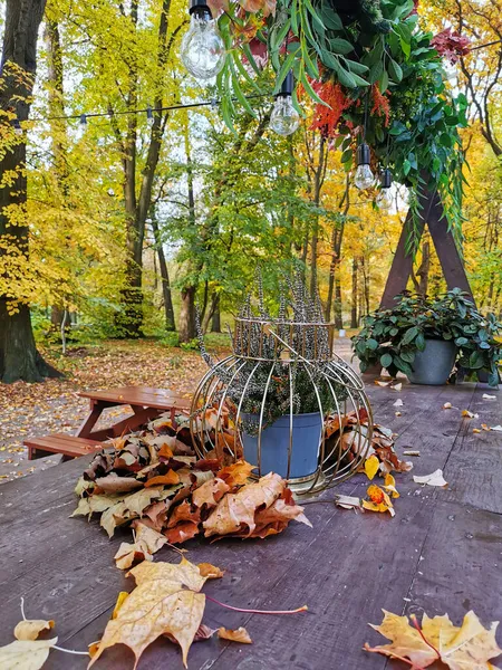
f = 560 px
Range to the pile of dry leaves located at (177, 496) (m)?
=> Roughly 0.806 m.
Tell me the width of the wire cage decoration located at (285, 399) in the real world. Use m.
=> About 0.330 m, judging by the image.
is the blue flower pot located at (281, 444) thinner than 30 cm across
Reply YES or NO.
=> YES
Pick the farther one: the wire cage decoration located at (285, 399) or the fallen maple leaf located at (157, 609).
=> That would be the wire cage decoration.
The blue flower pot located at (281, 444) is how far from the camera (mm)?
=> Depth: 889 mm.
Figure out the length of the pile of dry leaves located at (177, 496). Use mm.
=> 328 mm.
